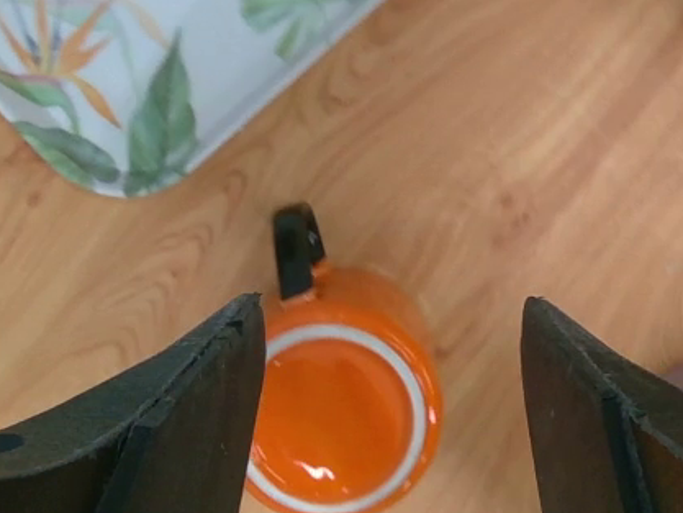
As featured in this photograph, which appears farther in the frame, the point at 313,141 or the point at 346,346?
the point at 313,141

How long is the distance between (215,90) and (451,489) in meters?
0.22

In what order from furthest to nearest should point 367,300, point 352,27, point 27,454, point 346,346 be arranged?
1. point 352,27
2. point 367,300
3. point 346,346
4. point 27,454

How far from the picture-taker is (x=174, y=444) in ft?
0.29

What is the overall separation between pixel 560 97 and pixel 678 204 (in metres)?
0.08

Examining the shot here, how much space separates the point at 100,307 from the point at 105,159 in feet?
0.23

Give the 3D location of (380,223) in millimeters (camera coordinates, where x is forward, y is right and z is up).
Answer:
(333, 19, 16)

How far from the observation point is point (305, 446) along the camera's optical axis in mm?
258

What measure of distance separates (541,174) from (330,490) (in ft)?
0.56

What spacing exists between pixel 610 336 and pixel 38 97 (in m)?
0.29

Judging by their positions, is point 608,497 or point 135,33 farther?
point 135,33

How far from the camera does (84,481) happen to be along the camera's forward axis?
6.5 cm

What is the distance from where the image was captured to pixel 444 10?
32.1 cm

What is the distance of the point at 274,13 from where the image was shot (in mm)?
321

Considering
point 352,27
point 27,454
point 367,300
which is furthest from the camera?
point 352,27

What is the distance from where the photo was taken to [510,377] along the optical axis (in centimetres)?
33.6

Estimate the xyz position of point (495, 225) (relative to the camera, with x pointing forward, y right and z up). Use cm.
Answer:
(32.9, 7.3, 1.5)

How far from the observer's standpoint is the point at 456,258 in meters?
0.33

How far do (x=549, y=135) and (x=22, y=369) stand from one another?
273mm

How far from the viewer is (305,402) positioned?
0.844 feet

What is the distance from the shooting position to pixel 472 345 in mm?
336

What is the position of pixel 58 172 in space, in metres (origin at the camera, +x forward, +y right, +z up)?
(0.339, -0.131, 0.039)

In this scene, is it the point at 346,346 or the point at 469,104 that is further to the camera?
the point at 469,104
